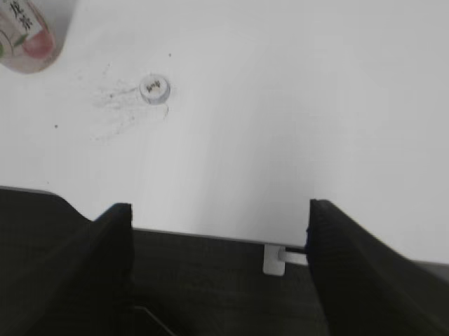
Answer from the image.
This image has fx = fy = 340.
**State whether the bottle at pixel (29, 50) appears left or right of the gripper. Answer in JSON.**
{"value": "left"}

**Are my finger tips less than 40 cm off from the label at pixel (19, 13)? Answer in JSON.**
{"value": true}

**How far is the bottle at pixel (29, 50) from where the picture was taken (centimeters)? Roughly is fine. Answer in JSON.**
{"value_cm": 34}

